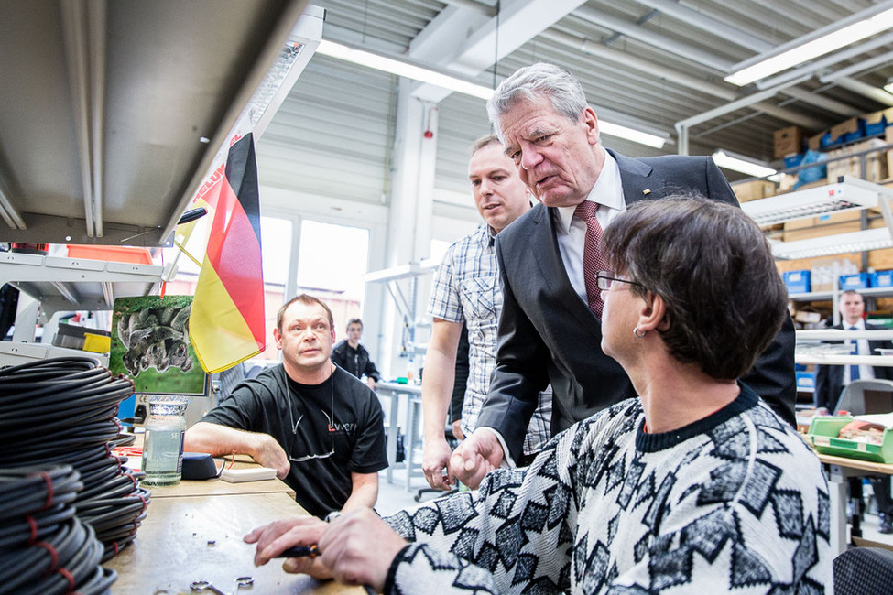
Please report the distance between the lens and the point at x=229, y=333. 259 cm
Which is further into the scene, the man in plaid shirt @ x=476, y=310 or the black and white patterned sweater? the man in plaid shirt
Measure the black and white patterned sweater @ x=634, y=513 to the man in plaid shirt @ x=476, y=310, straight line. 115 cm
At what distance from the camera does the point at x=493, y=200 appear? 251 cm
please estimate depth for the point at x=320, y=355 261 cm
